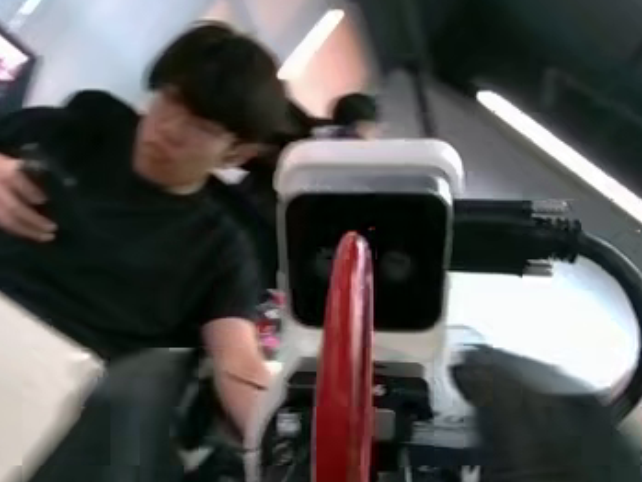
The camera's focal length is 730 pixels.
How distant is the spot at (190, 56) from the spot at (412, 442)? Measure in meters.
Approx. 1.004 meters.
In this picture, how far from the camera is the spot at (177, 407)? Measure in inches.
Approx. 3.4 inches.
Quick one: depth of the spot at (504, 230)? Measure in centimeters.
Approx. 18.0 centimeters.
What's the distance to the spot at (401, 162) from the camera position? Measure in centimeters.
Approx. 17.9 centimeters.
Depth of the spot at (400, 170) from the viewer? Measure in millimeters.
Approx. 178 millimeters.
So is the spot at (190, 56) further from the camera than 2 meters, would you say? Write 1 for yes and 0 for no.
0
